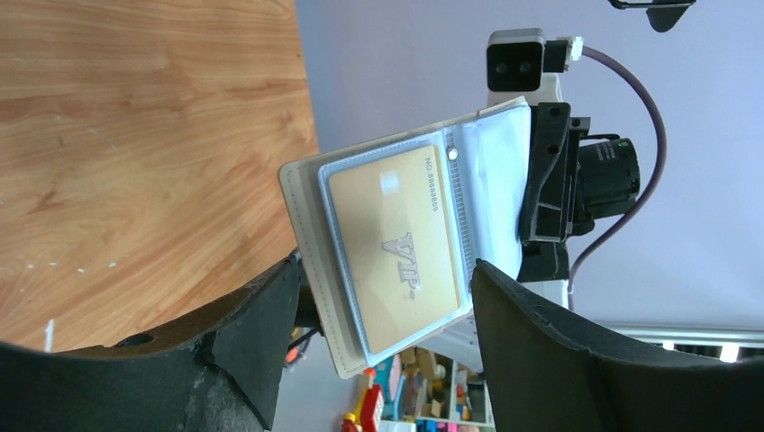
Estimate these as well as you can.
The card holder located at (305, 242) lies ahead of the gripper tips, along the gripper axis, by 1 cm.
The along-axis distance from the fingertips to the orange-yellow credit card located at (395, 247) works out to 2 cm.
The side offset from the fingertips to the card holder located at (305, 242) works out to 3 cm left.
